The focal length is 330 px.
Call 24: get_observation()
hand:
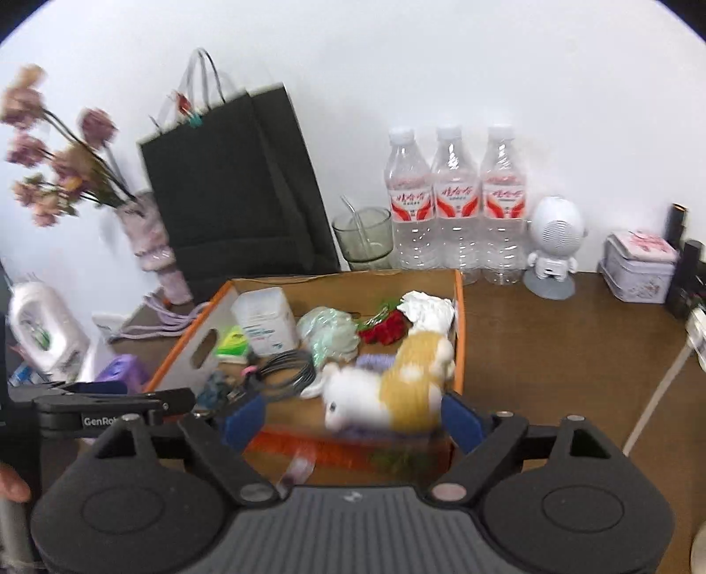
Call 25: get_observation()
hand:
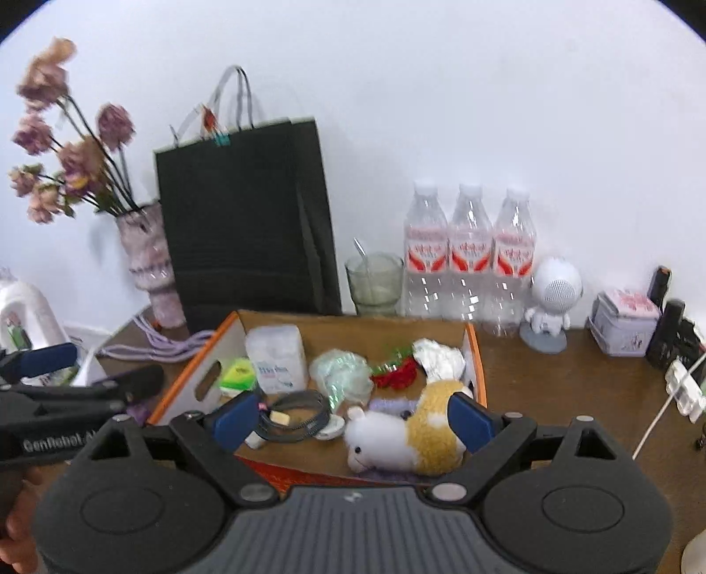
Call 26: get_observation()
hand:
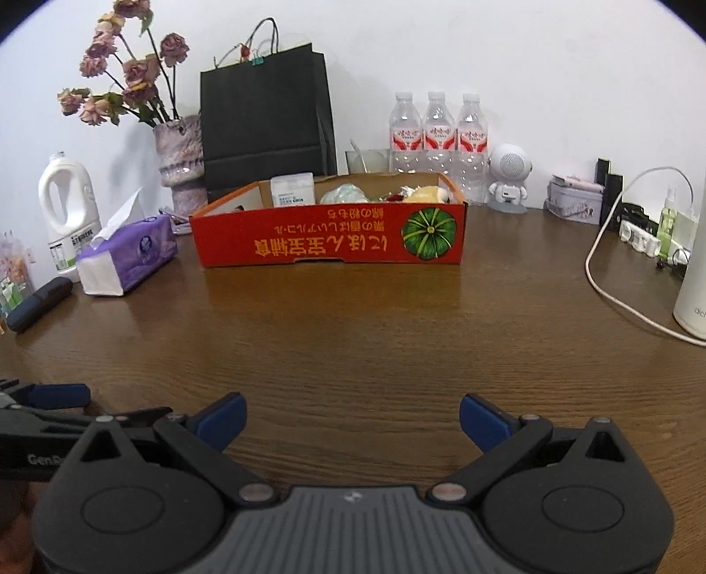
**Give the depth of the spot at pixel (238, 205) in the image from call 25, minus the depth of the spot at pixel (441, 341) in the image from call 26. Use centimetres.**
15.9 centimetres

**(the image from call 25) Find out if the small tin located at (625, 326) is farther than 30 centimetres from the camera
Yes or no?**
yes

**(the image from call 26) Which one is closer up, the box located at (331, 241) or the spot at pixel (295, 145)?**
the box located at (331, 241)

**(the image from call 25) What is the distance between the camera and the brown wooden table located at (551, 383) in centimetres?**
around 37.7 centimetres

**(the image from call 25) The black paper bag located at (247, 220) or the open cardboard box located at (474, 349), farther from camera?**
the black paper bag

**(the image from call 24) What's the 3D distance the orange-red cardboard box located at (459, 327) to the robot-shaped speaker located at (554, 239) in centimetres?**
around 19.4 centimetres

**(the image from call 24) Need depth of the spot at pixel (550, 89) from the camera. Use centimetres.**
around 28.0 centimetres

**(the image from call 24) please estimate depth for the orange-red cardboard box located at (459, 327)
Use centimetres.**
around 29.7 centimetres

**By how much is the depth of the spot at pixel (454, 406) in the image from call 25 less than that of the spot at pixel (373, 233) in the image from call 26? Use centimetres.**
20.7 centimetres

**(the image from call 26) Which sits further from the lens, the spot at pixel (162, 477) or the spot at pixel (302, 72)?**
the spot at pixel (302, 72)

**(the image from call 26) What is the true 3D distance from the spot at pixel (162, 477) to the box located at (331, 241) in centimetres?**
around 31.9 centimetres

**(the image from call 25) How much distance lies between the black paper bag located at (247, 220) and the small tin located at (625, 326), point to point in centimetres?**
around 56.8 centimetres

